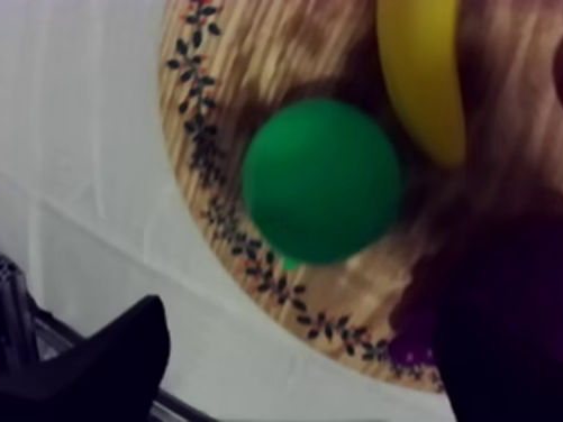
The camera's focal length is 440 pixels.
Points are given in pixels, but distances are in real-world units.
Distance between the spot at pixel (241, 293) and the spot at pixel (261, 229) please -> around 0.101 m
The spot at pixel (207, 347) is how far from the camera? -> around 0.290 m
Camera-to-spot at pixel (261, 229) range? -> around 0.169 m
